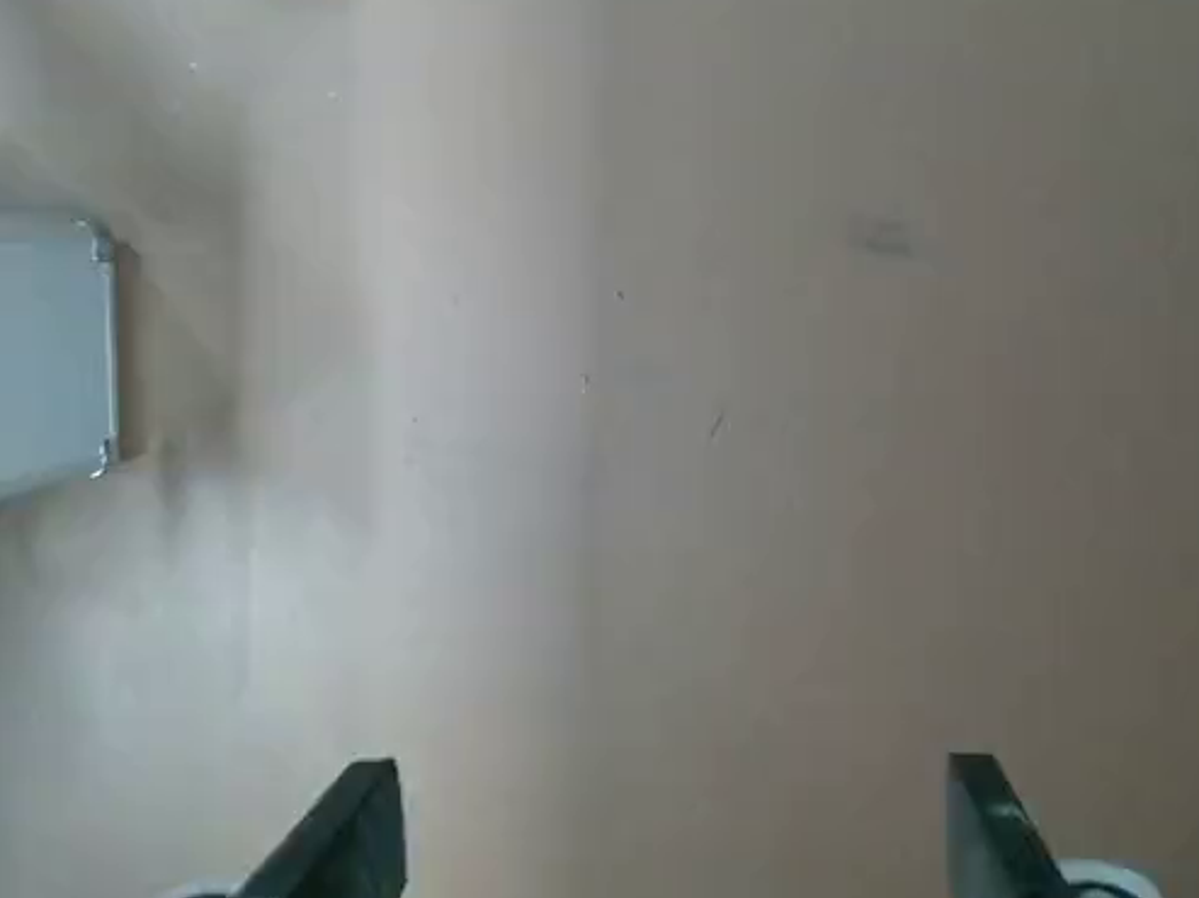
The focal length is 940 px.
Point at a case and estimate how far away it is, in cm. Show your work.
Position in the image: (37, 413)
Endpoints: (36, 214), (36, 486)
Apparent span = 486 - 214 = 272 px
Real span ~ 15.7 cm
Distance = focal length * real span / apparent span = 940 * 15.7 / 272 = 54.3 cm
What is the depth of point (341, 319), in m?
0.592
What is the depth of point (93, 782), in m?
0.657
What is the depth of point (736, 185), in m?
0.561
